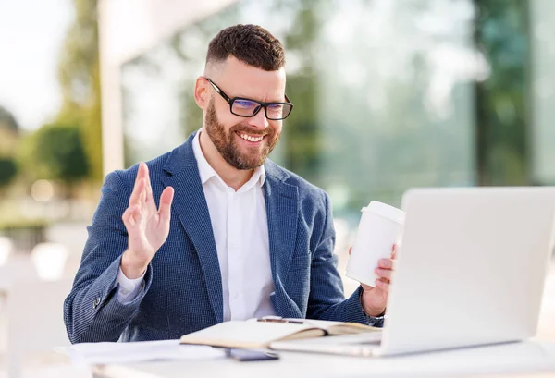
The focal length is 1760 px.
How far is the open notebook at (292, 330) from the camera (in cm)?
241.3
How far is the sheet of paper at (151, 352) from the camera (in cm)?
234.0
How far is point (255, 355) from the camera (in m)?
2.302
